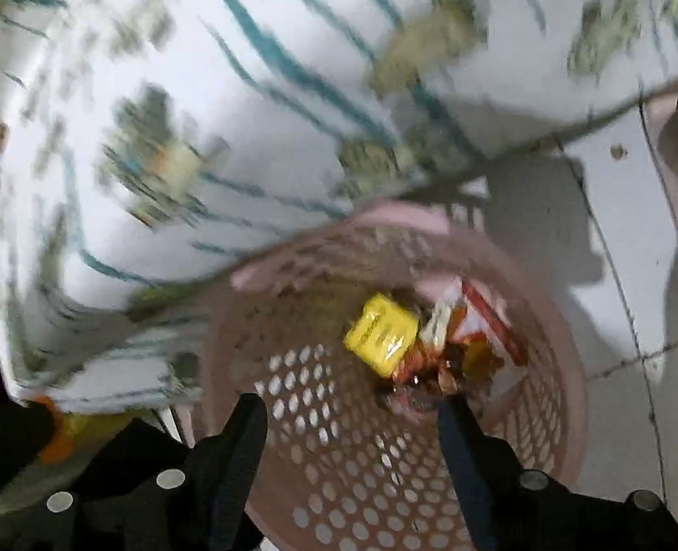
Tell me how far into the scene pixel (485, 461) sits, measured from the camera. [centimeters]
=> About 8 cm
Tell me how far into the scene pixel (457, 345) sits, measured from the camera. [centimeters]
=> About 38 cm
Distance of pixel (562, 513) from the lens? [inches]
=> About 2 in
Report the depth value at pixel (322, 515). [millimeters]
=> About 269 mm
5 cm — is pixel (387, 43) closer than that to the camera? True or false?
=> False
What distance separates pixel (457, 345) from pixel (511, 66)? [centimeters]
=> About 31 cm
